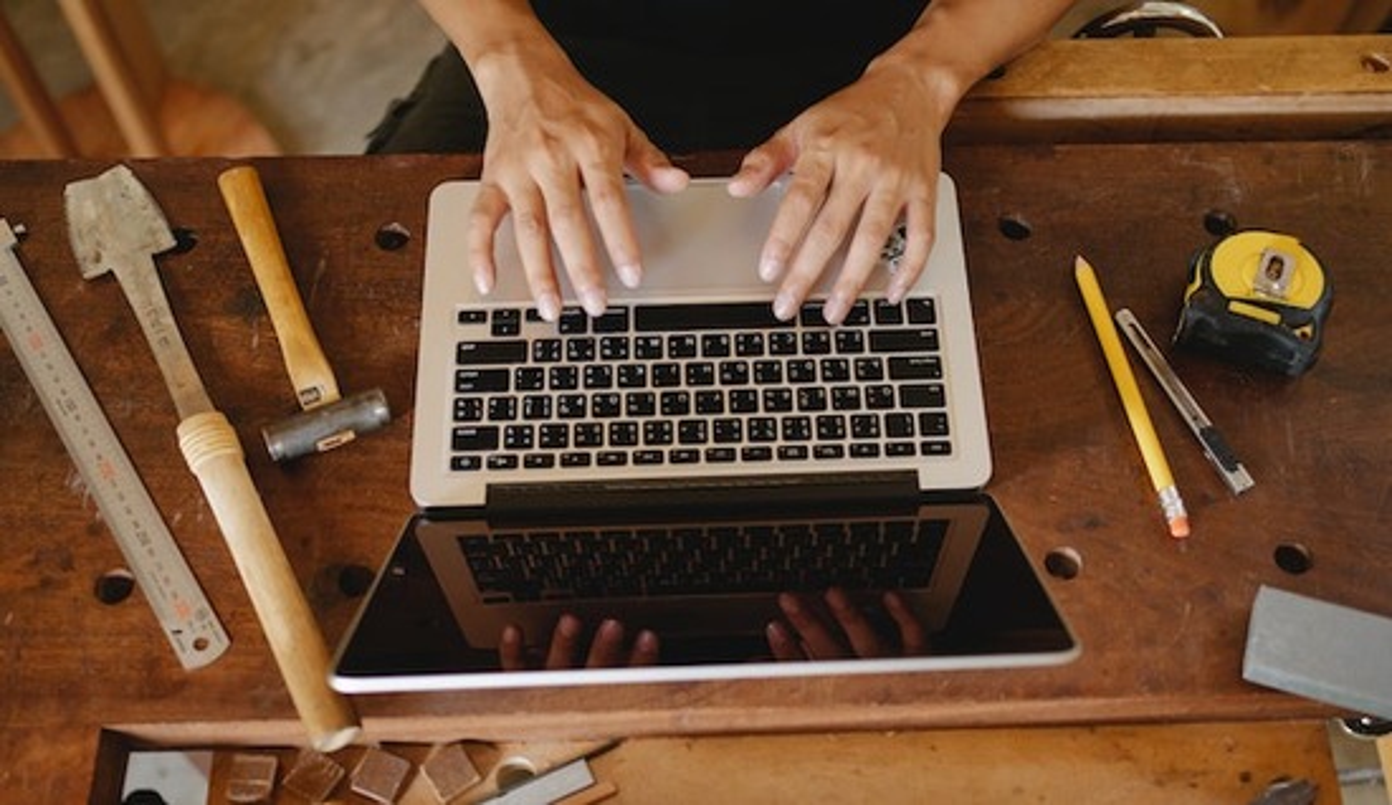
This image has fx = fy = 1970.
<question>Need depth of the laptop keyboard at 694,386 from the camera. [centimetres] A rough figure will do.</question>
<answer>112 cm.</answer>
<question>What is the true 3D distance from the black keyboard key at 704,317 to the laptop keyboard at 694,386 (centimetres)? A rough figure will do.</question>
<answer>5 cm.</answer>
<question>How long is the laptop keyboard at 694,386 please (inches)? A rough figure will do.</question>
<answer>11 in.</answer>
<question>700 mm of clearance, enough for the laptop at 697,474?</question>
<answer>Yes.</answer>
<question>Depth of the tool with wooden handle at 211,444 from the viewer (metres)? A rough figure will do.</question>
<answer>1.09 m.</answer>
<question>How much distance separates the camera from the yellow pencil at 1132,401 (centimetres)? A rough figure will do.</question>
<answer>113 cm.</answer>
